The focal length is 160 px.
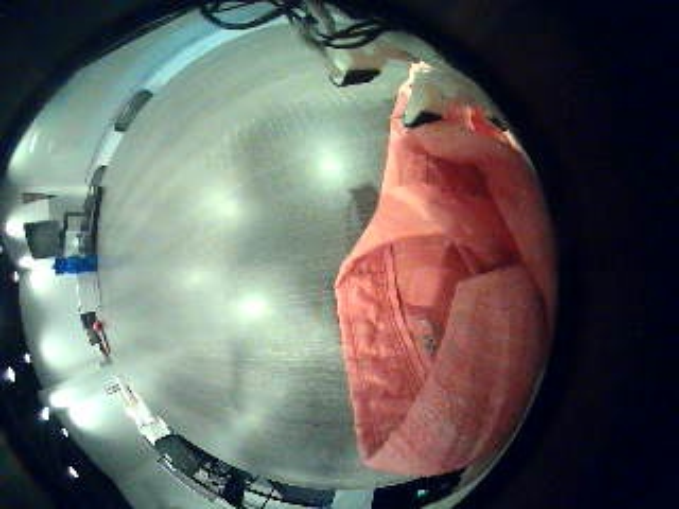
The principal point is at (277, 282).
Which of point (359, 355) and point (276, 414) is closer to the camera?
point (359, 355)

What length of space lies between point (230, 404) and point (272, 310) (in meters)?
0.141

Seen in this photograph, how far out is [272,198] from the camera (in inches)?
4.30

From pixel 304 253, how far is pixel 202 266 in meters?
0.098

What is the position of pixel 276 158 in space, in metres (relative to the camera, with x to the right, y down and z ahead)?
(0.000, -0.097, 0.104)

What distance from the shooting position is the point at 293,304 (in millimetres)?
113

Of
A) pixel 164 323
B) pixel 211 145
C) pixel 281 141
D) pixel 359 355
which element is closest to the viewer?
pixel 359 355

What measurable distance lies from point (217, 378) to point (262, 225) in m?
0.169

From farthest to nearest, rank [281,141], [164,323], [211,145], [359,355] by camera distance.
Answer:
[164,323], [211,145], [281,141], [359,355]

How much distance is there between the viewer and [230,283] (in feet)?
0.436

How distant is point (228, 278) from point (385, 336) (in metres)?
0.123

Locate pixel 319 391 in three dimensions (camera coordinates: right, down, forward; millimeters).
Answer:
(35, 90, 112)

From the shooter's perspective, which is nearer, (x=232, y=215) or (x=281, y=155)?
(x=281, y=155)

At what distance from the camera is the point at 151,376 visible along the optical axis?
0.257 meters

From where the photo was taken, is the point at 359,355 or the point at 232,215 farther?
the point at 232,215

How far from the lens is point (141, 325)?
0.232 m

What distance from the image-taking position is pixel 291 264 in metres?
0.110

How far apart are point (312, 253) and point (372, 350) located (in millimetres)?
70

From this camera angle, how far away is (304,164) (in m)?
0.097

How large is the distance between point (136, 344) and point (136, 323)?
2.80 inches

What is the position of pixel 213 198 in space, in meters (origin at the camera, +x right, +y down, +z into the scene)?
(-0.059, -0.079, 0.132)

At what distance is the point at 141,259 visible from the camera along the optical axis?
7.99 inches

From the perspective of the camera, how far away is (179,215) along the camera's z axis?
15.3 centimetres
